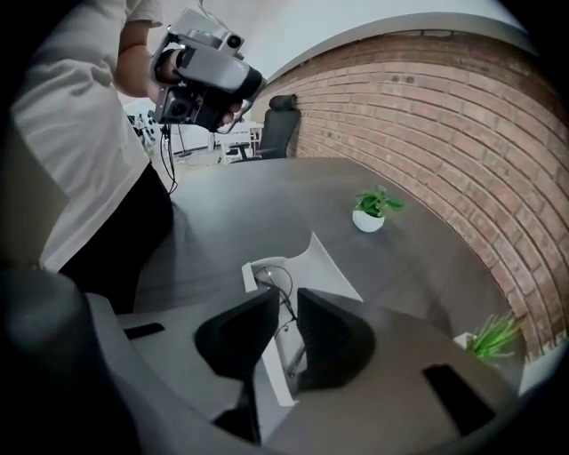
quick q: the surface at column 275, row 113 farther from cam than the surface at column 195, row 134?

no

Need to know if the surface at column 379, row 151 is further from the camera than the surface at column 405, row 168.

yes

Of the two, the surface at column 363, row 146 and the surface at column 317, row 268, which is closest to the camera?

the surface at column 317, row 268

Estimate the distance from the camera to the surface at column 220, row 251. Report lengths in meters.

0.199 metres

Give me the direct distance from the surface at column 317, row 268 to the surface at column 363, row 146. Report lengths in meters.

0.701 metres

What's the 3D distance the surface at column 405, row 168 to the surface at column 275, row 113, in meters?

1.268 metres

